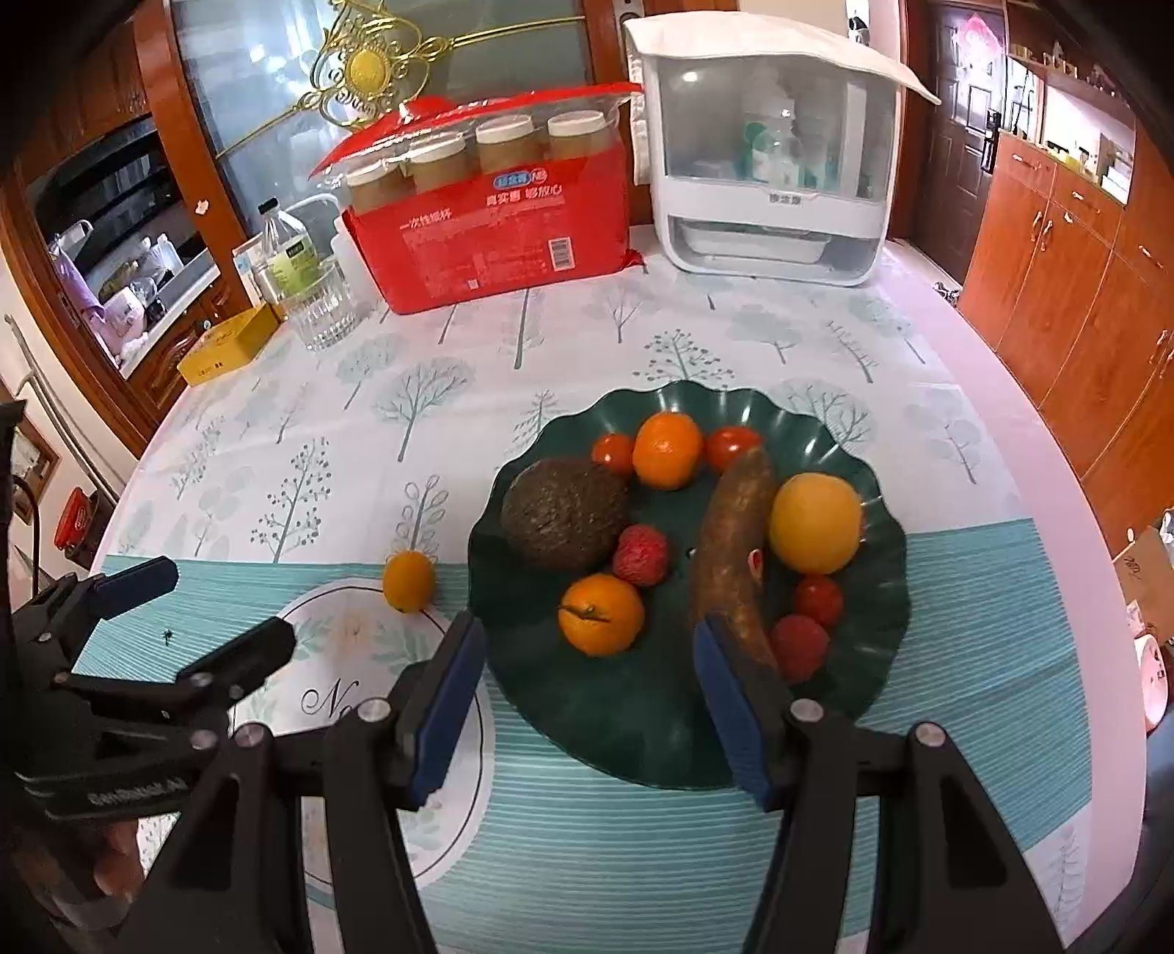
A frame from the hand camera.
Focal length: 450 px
Suppose a robot drags the white sterilizer box at pixel [792, 190] a little to the right. Relative to the image, is that toward the centre or away from the centre?
Answer: Away from the centre.
Suppose a camera move to centre the yellow fruit at pixel [817, 518] is too large. Which side of centre will the yellow fruit at pixel [817, 518] end up on, right or left?
Answer: Left.
